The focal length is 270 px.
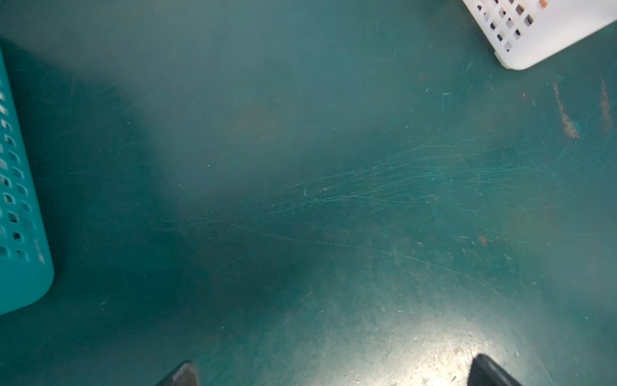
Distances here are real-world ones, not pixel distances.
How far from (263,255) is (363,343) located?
9.1 cm

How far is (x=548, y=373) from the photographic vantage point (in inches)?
7.06

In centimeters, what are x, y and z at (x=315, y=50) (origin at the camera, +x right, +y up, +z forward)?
(0.8, 11.0, 23.0)

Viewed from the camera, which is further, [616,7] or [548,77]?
[548,77]

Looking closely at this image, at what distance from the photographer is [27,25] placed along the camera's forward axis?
225 mm

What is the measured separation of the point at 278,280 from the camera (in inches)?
7.46

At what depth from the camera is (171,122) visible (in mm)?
212

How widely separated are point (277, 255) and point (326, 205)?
4.9 cm

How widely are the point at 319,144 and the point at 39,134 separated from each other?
0.194 meters

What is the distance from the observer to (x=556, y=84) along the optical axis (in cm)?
23.2

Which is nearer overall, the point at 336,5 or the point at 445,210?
the point at 445,210

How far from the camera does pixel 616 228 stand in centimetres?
20.5

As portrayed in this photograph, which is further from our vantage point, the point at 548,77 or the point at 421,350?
the point at 548,77

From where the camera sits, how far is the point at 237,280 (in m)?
0.189

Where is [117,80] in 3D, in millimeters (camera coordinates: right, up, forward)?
(-139, 77, 218)

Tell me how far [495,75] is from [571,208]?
0.410 ft

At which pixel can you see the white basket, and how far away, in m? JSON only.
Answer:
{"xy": [556, 25], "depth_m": 0.172}

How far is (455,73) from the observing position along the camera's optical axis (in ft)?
0.755
